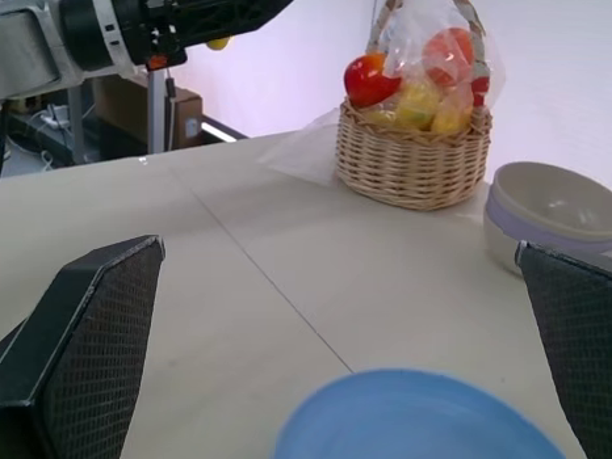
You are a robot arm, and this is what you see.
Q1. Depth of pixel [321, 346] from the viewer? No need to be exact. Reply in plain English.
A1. Roughly 44 cm from the viewpoint.

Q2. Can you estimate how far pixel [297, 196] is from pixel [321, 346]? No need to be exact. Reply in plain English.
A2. It comes to 26 cm.

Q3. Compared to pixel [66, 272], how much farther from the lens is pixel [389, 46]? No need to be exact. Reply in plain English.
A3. Pixel [389, 46] is 56 cm farther back.

